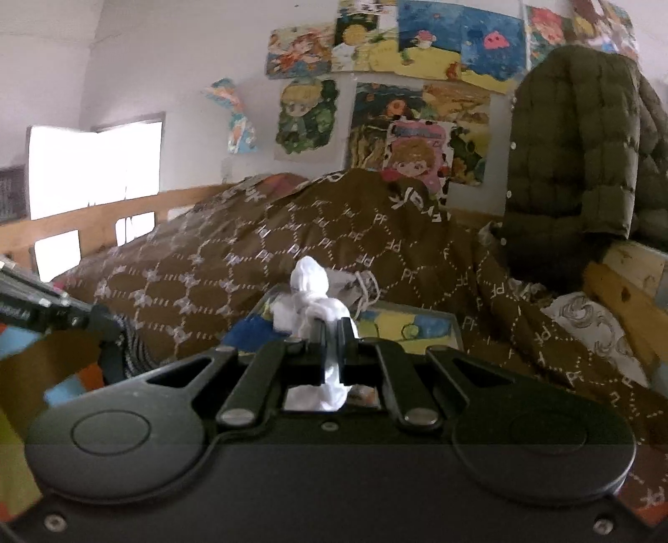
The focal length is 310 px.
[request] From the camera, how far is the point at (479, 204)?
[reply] 1055 mm.
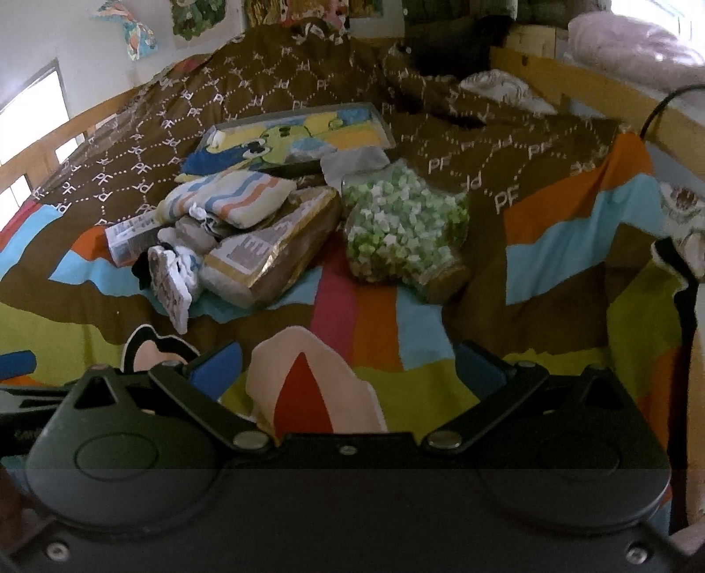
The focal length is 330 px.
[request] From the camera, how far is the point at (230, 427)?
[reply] 61 mm.
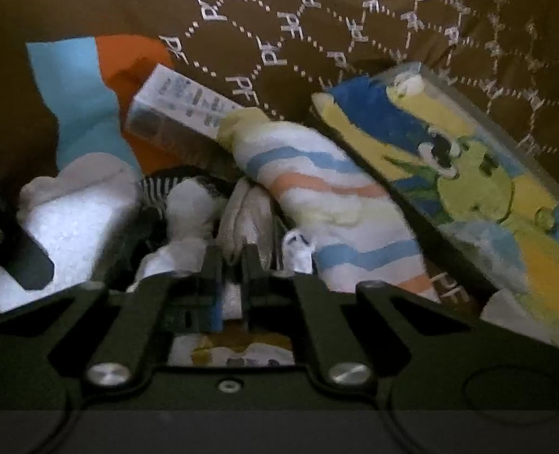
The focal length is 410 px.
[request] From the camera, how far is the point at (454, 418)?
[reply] 48 mm.
